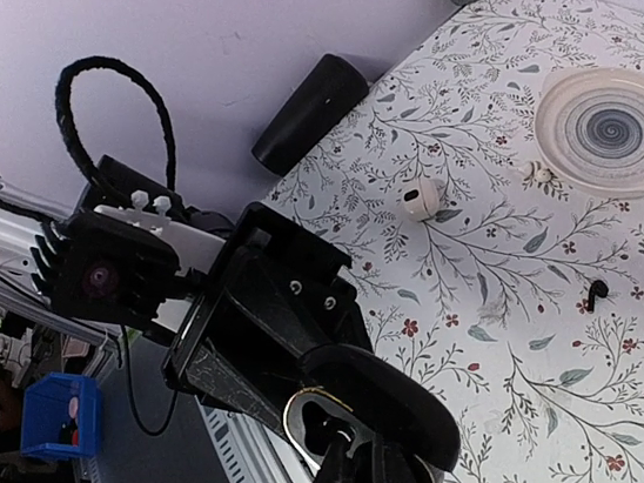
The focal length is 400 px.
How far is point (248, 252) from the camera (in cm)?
16.1
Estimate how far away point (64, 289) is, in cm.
10.7
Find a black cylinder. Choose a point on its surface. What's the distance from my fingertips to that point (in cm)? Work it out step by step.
Where the fingertips would meet: at (361, 454), depth ≈ 9.3 cm
Black cylinder: at (335, 86), depth ≈ 58.8 cm
Ahead = object depth − fingertip depth = 58.8 − 9.3 = 49.5 cm
Right of the fingertips ≈ -3.4 cm
Down from the fingertips ≈ -30.5 cm
Total distance = √(ahead² + right² + down²) = √(49.5² + (-3.4)² + (-30.5)²) = 58.2 cm
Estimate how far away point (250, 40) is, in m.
0.552
